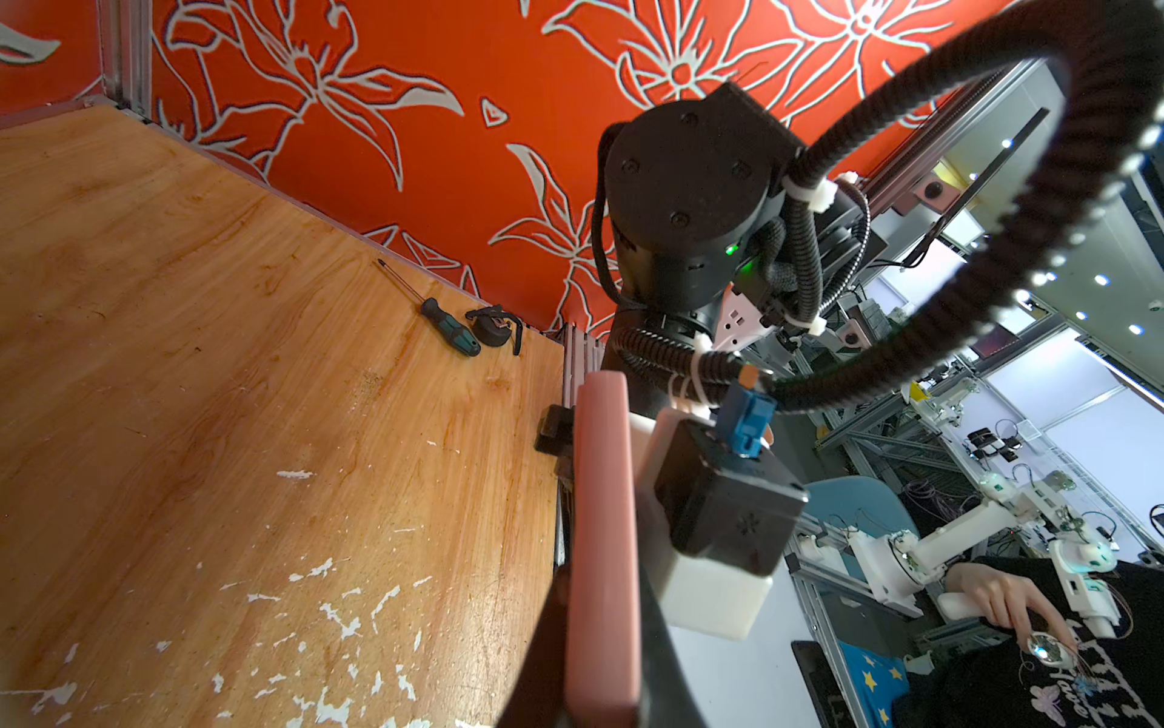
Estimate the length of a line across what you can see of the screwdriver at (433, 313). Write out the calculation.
True size ≈ 21.7 cm
Edge pixels: (377, 260), (477, 354)
Size in the image = √((477 − 377)² + (354 − 260)²) = 137 px
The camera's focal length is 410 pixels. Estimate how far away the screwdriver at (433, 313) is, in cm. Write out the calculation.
Depth = focal length × true size ÷ size in the image = 410 × 21.7 ÷ 137 = 64.9 cm
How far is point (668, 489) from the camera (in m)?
0.12
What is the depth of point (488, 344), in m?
0.67
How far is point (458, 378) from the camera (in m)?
0.59
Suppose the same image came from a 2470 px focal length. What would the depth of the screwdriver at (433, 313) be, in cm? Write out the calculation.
Depth = focal length × true size ÷ size in the image = 2470 × 21.7 ÷ 137 = 391.2 cm
